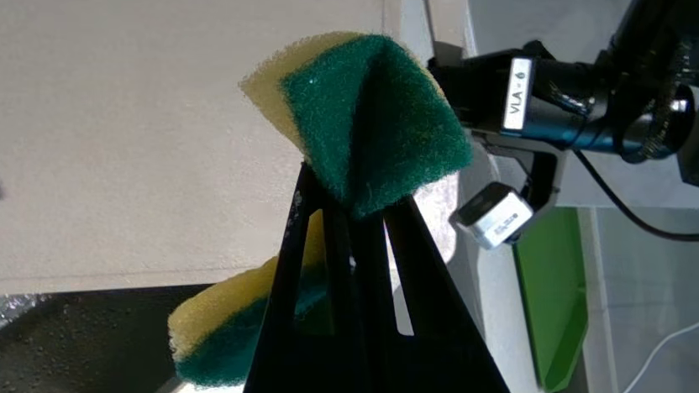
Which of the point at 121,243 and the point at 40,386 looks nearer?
the point at 121,243

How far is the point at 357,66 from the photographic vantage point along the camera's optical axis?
111 millimetres

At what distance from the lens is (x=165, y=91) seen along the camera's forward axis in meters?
0.281

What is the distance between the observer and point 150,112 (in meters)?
0.279

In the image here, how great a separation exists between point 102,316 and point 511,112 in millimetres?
366

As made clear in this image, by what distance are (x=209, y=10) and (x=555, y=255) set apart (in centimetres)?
84.7

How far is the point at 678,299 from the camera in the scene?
1.050 m

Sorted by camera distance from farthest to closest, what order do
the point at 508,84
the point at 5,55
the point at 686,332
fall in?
the point at 686,332
the point at 508,84
the point at 5,55

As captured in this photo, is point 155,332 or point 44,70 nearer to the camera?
point 44,70

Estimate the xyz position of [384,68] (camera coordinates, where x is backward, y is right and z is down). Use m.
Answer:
(-0.110, 0.007, -0.025)

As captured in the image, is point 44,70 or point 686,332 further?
point 686,332

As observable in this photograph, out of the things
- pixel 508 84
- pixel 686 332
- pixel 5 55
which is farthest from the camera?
pixel 686 332

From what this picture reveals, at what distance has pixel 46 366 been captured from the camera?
406 millimetres

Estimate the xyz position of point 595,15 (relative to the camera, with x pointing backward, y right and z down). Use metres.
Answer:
(-0.564, 0.241, -0.180)

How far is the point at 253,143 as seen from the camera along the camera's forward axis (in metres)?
0.305

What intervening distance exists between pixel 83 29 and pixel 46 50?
21mm

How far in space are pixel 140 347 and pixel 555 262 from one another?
2.526 feet

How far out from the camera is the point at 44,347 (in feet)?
1.408

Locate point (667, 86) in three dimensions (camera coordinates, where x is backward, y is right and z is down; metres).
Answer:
(-0.366, 0.200, -0.070)

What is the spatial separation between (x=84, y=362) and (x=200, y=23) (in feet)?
0.924

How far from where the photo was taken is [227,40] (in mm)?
290

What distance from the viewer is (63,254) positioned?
0.891 ft

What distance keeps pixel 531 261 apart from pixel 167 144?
73.7 cm
